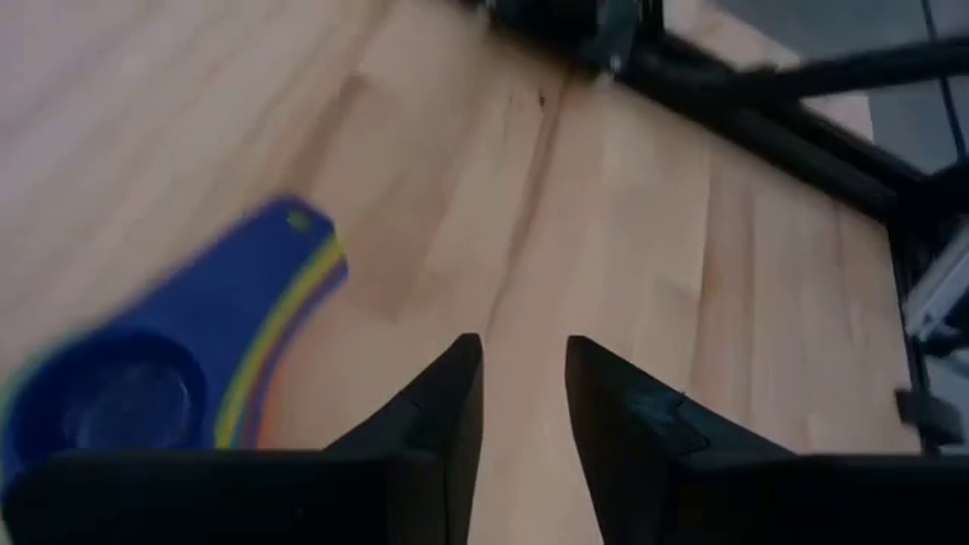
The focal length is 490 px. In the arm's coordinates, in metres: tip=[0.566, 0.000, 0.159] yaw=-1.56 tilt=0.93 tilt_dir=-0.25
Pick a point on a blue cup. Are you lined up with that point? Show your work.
Blue cup: at (144, 401)
Going straight down, the gripper lands at: (405, 473)
Offset right in the picture: about -0.101 m
Offset up in the picture: about 0.008 m
Picture right, in the arm's axes = (cos(yaw), sin(yaw)) = (cos(-1.56), sin(-1.56)) = (0.011, -1.000)
Picture up, in the arm's axes = (-sin(yaw), cos(yaw)) = (1.000, 0.011)
Move = offset right * picture right + offset up * picture up = -0.101 * (0.011, -1.000) + 0.008 * (1.000, 0.011) = (0.007, 0.101) m
Target = tip + move = (0.566, 0.000) + (0.007, 0.101) = (0.573, 0.101) m
Length of the move = sqrt(0.007^2 + 0.101^2) = 0.101 m
Lined up (within 0.02 m)? 0.101 >= 0.02, so no
